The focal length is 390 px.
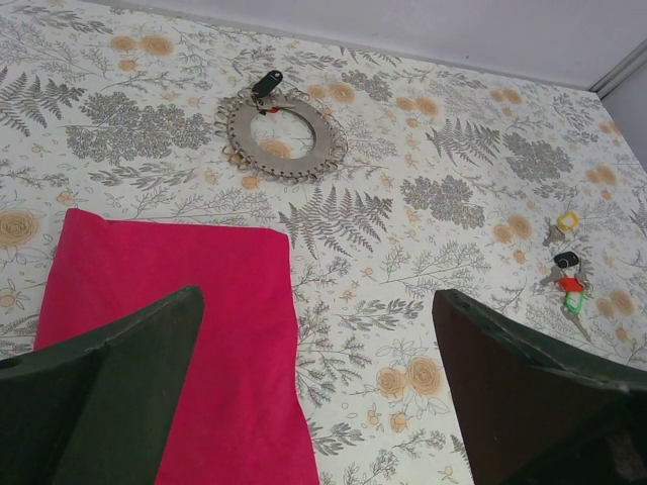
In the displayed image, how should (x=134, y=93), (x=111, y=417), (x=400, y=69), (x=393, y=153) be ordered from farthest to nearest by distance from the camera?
(x=400, y=69)
(x=393, y=153)
(x=134, y=93)
(x=111, y=417)

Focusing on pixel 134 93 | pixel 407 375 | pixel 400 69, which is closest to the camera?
pixel 407 375

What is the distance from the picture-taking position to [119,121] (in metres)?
0.45

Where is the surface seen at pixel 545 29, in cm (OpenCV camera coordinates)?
(40.3, -40.1, 71.4)

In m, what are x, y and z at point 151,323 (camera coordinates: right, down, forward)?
(-0.048, 0.021, 0.106)

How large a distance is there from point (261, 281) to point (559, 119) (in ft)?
2.23

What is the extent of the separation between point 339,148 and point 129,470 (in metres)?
0.48

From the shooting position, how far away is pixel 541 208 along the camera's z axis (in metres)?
0.60

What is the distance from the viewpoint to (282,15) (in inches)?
23.88

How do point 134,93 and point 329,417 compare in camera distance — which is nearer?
point 329,417

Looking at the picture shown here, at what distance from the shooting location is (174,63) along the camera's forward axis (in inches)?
20.16

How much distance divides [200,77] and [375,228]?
0.999 ft

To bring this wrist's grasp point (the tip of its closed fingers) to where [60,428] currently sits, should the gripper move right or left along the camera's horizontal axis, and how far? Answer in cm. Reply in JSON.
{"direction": "left", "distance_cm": 4.4}

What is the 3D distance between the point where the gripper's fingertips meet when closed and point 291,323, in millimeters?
240

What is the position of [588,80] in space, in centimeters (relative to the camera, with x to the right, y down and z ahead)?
(57.2, -36.5, 84.6)

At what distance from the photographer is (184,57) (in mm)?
523

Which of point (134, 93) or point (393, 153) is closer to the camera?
point (134, 93)

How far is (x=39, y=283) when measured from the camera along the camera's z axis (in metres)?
0.34

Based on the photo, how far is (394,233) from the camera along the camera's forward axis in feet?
1.61

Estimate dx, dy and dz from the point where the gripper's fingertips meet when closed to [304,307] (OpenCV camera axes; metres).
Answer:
(-0.018, 0.044, 0.262)

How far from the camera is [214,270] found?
0.38 meters

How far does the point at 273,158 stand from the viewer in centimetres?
48.2

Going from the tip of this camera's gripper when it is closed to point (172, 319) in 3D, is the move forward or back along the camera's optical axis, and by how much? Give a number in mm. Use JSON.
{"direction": "back", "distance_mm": 28}

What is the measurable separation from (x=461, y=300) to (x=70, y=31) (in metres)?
0.58

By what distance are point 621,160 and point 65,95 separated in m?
0.91

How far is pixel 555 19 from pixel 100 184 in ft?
2.59
